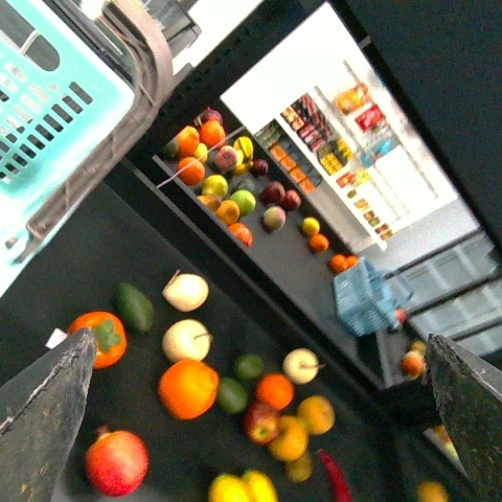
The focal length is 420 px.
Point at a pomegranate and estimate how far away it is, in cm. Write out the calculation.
Pixel: (115, 460)
Endpoints: (85, 459), (147, 467)
Apparent size = √((147 − 85)² + (467 − 459)²) = 63 px
True size ≈ 8.0 cm
Depth = focal length × true size / apparent size = 420 × 8.0 / 63 = 53.3 cm
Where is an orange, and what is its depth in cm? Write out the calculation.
Pixel: (187, 386)
Endpoints: (168, 409), (210, 367)
Apparent size = √((210 − 168)² + (409 − 367)²) = 59 px
True size ≈ 9.6 cm
Depth = focal length × true size / apparent size = 420 × 9.6 / 59 = 68.3 cm
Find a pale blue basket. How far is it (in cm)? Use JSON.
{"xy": [366, 305], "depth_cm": 154.6}
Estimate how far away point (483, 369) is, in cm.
8.3
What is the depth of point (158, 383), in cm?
71.6
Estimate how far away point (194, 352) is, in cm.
74.6
